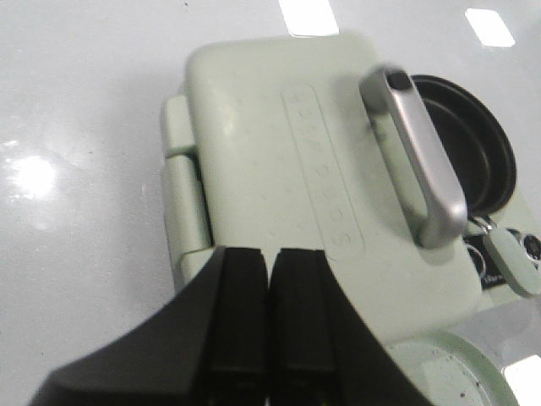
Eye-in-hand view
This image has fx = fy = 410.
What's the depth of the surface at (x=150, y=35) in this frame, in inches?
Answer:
~18.1 in.
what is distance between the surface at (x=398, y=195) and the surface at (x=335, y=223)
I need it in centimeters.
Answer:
~5.5 cm.
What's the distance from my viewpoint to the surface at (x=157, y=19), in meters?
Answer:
~0.473 m.
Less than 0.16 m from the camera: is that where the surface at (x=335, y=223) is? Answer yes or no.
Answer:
No.
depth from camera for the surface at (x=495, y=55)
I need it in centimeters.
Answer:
~69.1 cm.
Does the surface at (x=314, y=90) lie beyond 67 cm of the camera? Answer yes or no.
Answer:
No.
